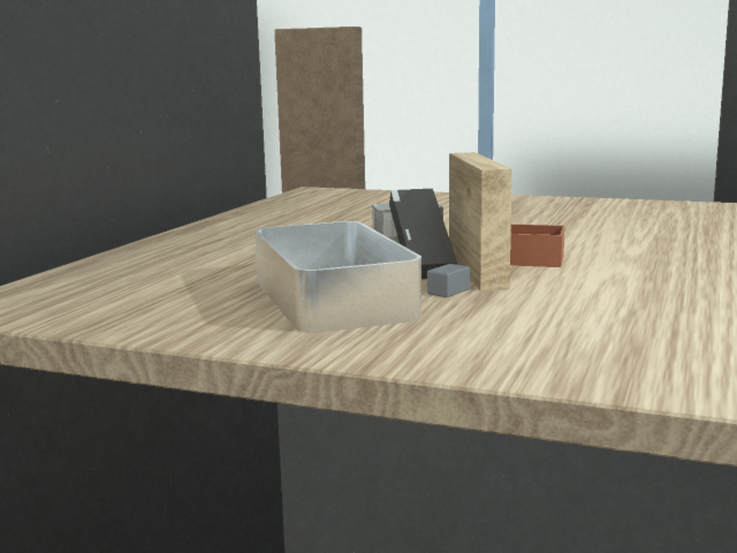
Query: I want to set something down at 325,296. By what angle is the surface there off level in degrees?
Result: 90°.
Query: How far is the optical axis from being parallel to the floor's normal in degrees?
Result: 76°.
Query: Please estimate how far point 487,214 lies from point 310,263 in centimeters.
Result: 19.5 cm.
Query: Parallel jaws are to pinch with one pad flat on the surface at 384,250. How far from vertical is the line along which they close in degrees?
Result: 90°.
